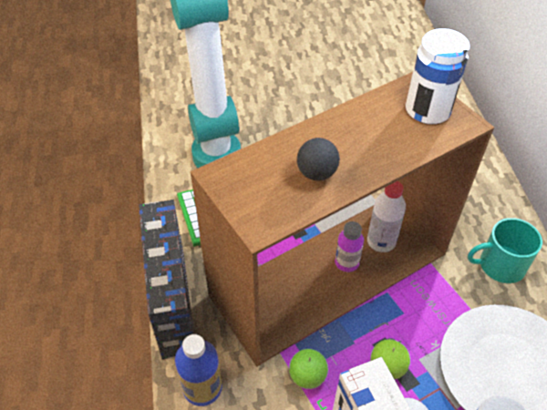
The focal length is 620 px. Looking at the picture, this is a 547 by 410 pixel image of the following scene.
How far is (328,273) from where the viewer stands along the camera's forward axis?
1.109 metres

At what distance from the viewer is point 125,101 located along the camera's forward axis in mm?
2509

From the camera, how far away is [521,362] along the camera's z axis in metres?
1.007

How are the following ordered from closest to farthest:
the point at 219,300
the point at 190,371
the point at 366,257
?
the point at 190,371, the point at 219,300, the point at 366,257

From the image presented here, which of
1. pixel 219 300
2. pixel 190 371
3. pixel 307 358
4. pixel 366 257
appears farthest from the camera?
pixel 366 257

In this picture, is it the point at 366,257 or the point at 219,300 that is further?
the point at 366,257

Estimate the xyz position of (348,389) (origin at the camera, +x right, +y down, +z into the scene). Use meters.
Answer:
(0.097, 0.239, 0.803)

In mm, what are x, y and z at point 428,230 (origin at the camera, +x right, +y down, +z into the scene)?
(286, 46, 1144)

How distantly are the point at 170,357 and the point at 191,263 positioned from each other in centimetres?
18.7

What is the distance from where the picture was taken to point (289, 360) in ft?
3.317

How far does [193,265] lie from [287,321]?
205 millimetres

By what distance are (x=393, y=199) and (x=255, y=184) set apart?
1.030 feet

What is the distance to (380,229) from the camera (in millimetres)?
1092

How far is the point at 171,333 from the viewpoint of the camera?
948 millimetres

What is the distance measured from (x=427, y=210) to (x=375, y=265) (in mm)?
136

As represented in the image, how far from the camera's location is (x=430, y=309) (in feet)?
3.519

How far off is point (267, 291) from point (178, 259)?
0.201 m

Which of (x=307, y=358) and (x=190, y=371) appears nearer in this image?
(x=190, y=371)

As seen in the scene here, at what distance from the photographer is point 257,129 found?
1.353 metres

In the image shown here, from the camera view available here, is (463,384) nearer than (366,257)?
Yes

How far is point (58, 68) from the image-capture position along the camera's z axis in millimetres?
2640

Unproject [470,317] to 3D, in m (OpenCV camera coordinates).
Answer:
(0.332, 0.189, 1.046)

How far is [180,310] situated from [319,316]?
0.866 ft
